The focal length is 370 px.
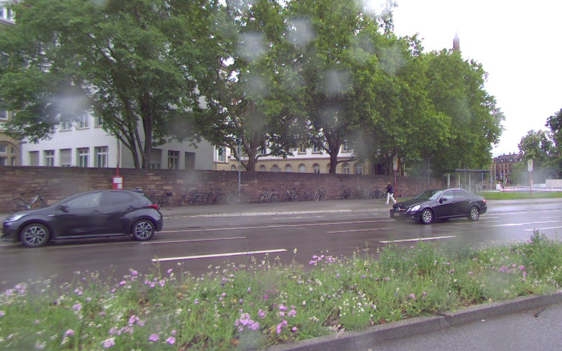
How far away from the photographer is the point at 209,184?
81.1 ft

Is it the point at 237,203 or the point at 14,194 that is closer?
the point at 14,194

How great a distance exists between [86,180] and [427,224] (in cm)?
1771

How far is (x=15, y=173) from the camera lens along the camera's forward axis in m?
19.3

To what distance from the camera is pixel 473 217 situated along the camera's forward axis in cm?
1617

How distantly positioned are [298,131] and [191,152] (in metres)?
10.5

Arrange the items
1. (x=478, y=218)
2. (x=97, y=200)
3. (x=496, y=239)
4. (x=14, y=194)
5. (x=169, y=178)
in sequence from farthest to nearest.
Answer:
(x=169, y=178), (x=14, y=194), (x=478, y=218), (x=97, y=200), (x=496, y=239)

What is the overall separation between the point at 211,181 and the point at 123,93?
25.1 ft

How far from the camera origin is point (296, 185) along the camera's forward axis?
29225 mm

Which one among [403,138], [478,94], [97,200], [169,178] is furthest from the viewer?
[478,94]

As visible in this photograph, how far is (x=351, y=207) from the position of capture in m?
22.3

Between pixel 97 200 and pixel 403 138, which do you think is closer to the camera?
pixel 97 200

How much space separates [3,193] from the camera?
62.4 ft

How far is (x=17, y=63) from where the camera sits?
58.4 feet

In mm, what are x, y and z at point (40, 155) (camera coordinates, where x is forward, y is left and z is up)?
(34174, 21091, 1717)

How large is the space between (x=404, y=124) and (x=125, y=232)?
3084cm

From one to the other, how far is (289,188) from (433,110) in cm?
1389

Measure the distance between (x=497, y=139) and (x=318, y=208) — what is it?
48568 mm

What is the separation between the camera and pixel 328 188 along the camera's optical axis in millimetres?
31700

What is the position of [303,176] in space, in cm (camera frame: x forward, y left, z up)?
(2968, -191, -11)

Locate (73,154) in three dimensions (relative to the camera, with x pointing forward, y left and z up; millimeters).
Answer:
(31816, 17002, 1629)

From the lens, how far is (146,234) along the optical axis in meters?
11.0

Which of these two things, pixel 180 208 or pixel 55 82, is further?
pixel 180 208
